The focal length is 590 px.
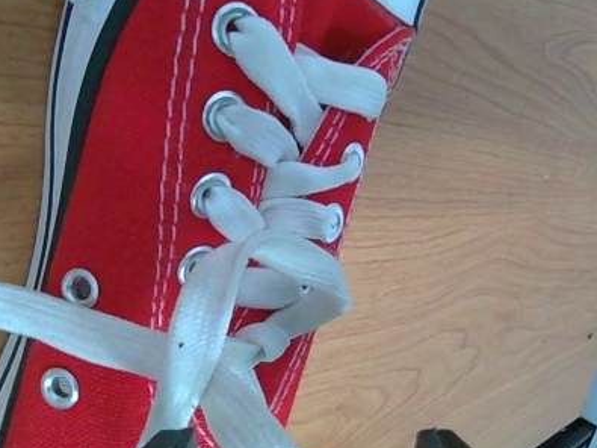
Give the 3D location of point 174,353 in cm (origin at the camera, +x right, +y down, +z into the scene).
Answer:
(-2.0, 2.1, 9.6)

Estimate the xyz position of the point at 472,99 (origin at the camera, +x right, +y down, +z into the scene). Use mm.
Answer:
(75, -54, 258)

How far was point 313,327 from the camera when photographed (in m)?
0.138

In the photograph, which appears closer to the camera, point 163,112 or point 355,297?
point 163,112

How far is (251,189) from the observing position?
12.8 cm

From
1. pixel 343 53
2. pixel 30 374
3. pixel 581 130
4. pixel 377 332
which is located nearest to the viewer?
pixel 30 374

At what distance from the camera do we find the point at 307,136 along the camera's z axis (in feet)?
0.451

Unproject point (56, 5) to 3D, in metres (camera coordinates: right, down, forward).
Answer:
(-0.053, -0.048, 0.132)

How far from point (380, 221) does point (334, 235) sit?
0.323ft

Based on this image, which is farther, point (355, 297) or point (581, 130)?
point (581, 130)

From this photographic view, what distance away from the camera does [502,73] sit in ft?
0.875

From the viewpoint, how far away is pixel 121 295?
4.54 inches

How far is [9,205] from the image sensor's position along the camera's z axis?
13.9 centimetres

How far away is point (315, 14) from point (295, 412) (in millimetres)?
171

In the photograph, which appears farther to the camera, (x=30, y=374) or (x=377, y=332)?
(x=377, y=332)

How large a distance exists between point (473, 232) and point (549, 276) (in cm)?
12.9

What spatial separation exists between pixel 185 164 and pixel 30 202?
51 millimetres

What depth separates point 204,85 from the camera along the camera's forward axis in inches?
4.46

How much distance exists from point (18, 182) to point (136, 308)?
0.048 m

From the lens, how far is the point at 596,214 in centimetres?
41.6

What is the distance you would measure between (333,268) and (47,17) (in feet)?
0.273

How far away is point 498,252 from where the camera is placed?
328mm

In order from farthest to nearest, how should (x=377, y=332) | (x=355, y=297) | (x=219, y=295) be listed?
1. (x=377, y=332)
2. (x=355, y=297)
3. (x=219, y=295)
